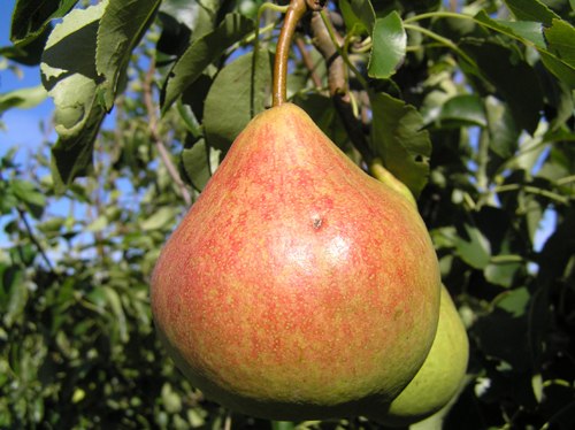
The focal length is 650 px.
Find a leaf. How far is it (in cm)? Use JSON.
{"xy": [400, 140], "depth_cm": 23.6}
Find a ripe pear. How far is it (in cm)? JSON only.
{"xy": [296, 281], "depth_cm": 18.1}
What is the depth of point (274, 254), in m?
0.183
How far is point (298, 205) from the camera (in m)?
0.190
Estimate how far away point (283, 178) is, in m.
0.199
